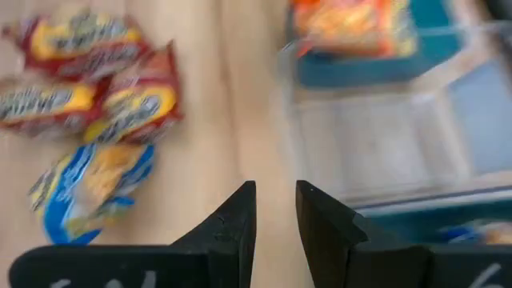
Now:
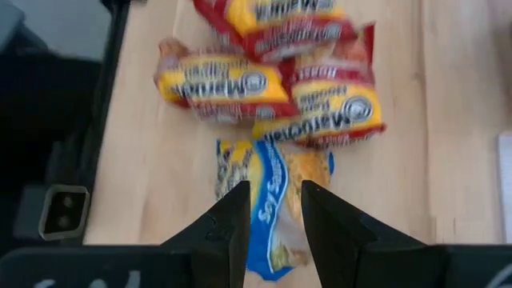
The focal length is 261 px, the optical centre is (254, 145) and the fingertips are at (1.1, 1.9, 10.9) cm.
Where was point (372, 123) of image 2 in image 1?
[161, 113]
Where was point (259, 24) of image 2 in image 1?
[60, 53]
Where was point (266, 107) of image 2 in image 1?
[75, 116]
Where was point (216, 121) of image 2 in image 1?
[49, 138]
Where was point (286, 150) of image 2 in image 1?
[101, 147]
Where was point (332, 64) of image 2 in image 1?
[136, 75]
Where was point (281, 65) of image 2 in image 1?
[99, 82]
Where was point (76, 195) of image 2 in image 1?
out of view
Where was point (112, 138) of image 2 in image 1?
out of view
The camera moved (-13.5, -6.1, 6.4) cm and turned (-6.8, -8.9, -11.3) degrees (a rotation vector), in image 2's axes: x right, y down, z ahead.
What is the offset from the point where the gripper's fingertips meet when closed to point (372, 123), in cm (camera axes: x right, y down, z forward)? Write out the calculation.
Match in image 1: (161, 113)
Lens distortion: small
Corrected for the turn = (161, 113) rotated by (6.8, 8.9, 11.3) degrees = (214, 69)
Parallax in x = 214 - 372 = -158 px
Pixels from centre = 214 - 254 = -40 px
Depth = (focal length × move right - pixels from centre × move ahead) / parallax = (261 × (-13.5) - (-40) × 6.4) / (-158) = (-3523.5 - (-256)) / (-158) = -3267.5 / (-158) = 20.7 cm
Right of the camera = (x - centre x) × depth / focal length = (372 - 254) × 20.7 / 261 = 9.4 cm
Down from the camera = (y - centre y) × depth / focal length = (123 - 145) × 20.7 / 261 = -1.7 cm
Offset = (right, down, depth) - fingertips = (9.4, -1.7, 20.7) - (1.1, 1.9, 10.9) = (8.3, -3.6, 9.8) cm
Would closing now pinch that exact spot? no
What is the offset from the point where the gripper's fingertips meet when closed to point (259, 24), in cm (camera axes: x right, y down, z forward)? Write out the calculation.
Match in image 1: (60, 53)
Lens distortion: small
Corrected for the turn = (60, 53) rotated by (6.8, 8.9, 11.3) degrees = (131, -5)
Parallax in x = 131 - 259 = -128 px
Pixels from centre = 131 - 254 = -123 px
Depth = (focal length × move right - pixels from centre × move ahead) / parallax = (261 × (-13.5) - (-123) × 6.4) / (-128) = (-3523.5 - (-787.2)) / (-128) = -2736.3 / (-128) = 21.4 cm
Right of the camera = (x - centre x) × depth / focal length = (259 - 254) × 21.4 / 261 = 0.4 cm
Down from the camera = (y - centre y) × depth / focal length = (24 - 145) × 21.4 / 261 = -9.9 cm
Offset = (right, down, depth) - fingertips = (0.4, -9.9, 21.4) - (1.1, 1.9, 10.9) = (-0.7, -11.8, 10.5) cm
Would closing now pinch that exact spot? no
